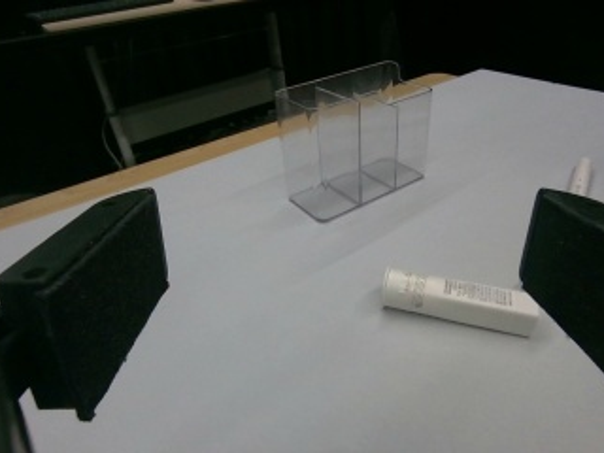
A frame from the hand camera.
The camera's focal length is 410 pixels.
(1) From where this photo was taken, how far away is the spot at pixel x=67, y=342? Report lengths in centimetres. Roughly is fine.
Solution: I'd say 6 cm.
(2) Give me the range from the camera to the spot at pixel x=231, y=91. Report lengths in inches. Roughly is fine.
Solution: It's roughly 72 in from the lens.
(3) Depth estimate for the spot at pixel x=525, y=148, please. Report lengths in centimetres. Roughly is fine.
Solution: 43 cm or so.
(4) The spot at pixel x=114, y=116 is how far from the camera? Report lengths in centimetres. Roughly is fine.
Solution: Roughly 159 cm.
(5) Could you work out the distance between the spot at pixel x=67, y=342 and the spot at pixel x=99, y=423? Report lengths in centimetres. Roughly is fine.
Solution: It comes to 19 cm.
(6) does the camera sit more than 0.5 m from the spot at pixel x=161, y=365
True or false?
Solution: False.
